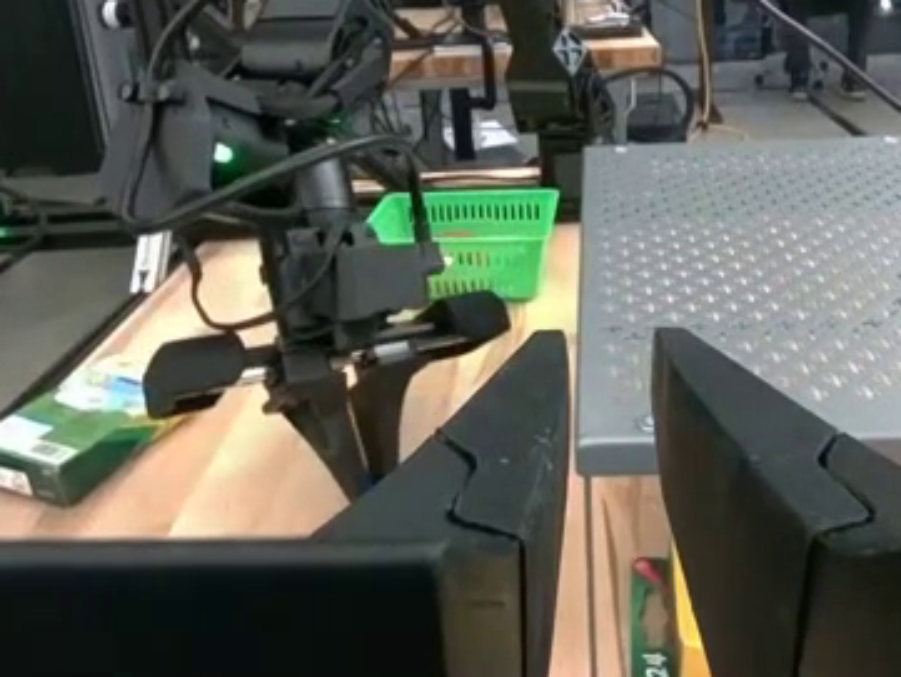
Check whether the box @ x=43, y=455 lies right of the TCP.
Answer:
No.
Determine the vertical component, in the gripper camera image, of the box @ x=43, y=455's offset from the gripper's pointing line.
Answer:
19.9 centimeters down.
